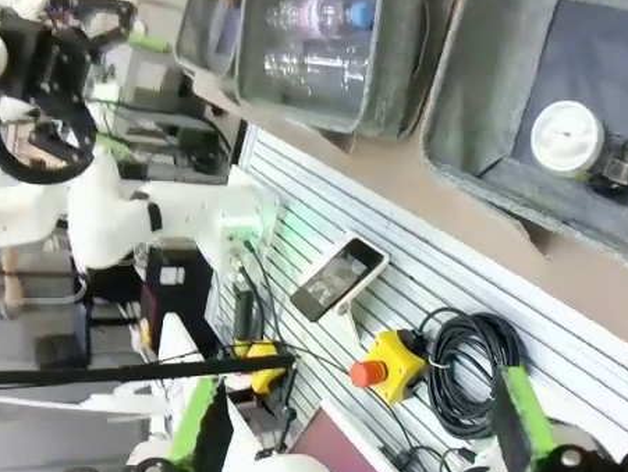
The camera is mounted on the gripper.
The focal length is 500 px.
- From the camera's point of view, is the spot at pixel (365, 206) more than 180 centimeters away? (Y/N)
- N
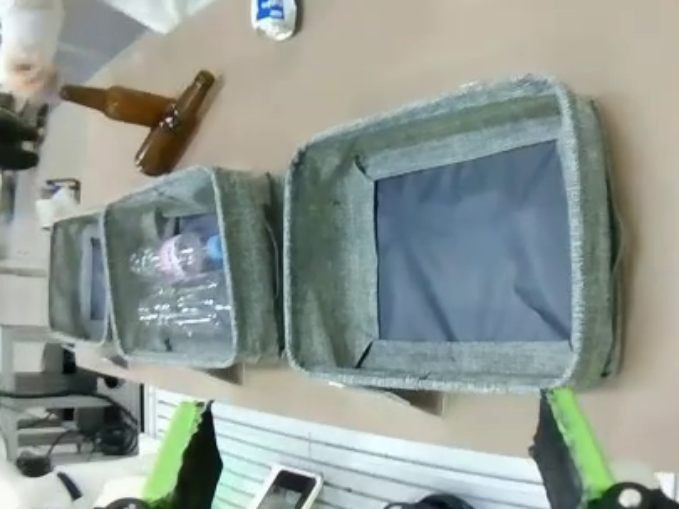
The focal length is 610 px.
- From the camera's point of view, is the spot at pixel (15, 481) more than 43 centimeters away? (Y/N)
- Y
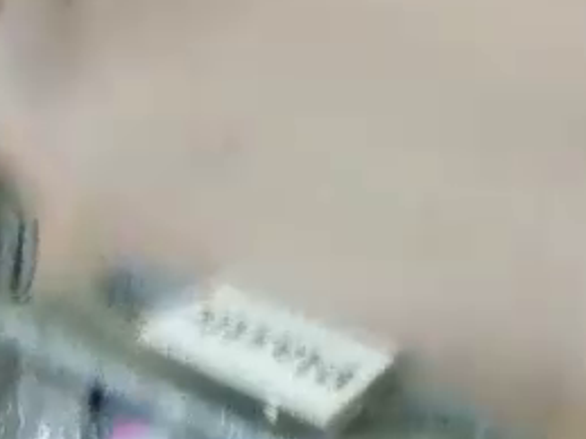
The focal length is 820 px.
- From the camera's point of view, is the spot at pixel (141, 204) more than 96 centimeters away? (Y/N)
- N
